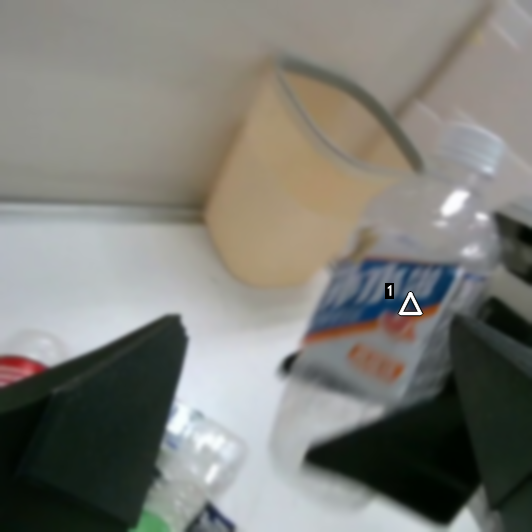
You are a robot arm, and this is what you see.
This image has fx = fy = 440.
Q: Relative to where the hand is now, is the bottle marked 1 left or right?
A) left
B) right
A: B
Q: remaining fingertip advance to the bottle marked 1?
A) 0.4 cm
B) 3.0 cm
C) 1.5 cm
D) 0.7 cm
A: B
